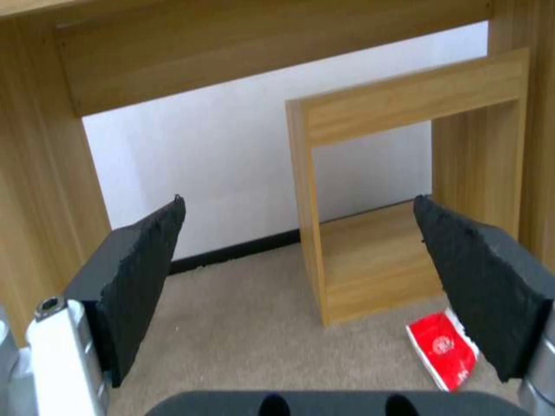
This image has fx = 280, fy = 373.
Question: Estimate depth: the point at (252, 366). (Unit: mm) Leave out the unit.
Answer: 680

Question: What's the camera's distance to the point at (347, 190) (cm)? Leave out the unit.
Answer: 114.1

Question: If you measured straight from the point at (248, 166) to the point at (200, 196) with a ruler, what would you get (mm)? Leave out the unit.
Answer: 209

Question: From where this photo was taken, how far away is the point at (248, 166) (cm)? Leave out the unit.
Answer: 109.3

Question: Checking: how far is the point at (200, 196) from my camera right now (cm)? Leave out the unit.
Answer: 110.5

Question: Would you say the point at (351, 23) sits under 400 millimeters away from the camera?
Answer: no

